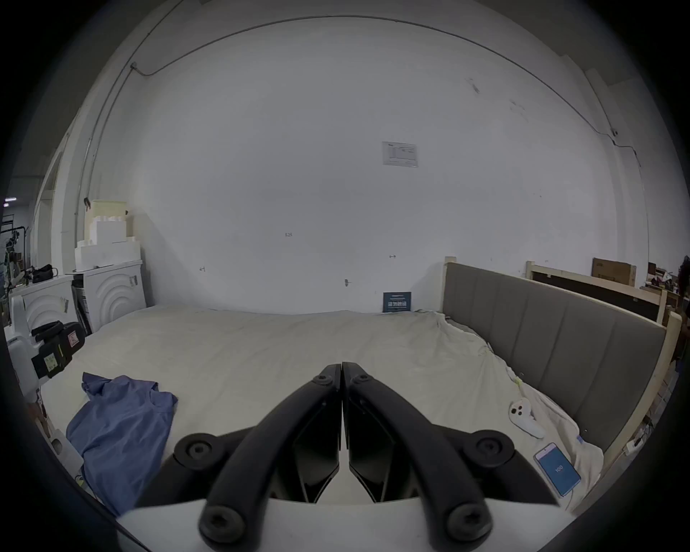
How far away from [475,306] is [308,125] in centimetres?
136.3

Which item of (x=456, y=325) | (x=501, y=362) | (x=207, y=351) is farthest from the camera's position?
(x=456, y=325)

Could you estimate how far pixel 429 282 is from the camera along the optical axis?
1205 mm

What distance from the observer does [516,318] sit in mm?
508

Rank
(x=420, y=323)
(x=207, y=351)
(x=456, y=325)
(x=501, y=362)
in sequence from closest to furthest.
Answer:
(x=501, y=362) → (x=207, y=351) → (x=456, y=325) → (x=420, y=323)

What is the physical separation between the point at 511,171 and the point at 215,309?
2331 mm

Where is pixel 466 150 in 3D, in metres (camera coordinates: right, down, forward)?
(0.829, -0.863, 1.062)

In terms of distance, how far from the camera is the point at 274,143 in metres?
1.05

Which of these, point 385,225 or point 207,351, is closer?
point 207,351

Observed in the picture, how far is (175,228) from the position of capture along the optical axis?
3.688 ft

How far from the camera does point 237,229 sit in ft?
3.74

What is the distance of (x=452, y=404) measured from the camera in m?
0.41

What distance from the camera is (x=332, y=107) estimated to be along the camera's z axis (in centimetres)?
101.5

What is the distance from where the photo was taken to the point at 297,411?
6.2cm

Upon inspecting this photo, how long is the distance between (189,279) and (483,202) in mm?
2111

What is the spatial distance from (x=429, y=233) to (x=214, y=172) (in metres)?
1.46

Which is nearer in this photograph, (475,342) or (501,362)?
(501,362)

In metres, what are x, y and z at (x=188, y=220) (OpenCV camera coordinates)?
(-1.096, -0.395, 1.119)

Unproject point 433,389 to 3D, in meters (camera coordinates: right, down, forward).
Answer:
(0.248, 0.318, 0.488)

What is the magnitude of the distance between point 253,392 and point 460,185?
1.50 m

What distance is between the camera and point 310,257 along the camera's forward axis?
117.3 centimetres

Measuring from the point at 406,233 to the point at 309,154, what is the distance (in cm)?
75.6

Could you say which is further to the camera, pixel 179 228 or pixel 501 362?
pixel 179 228
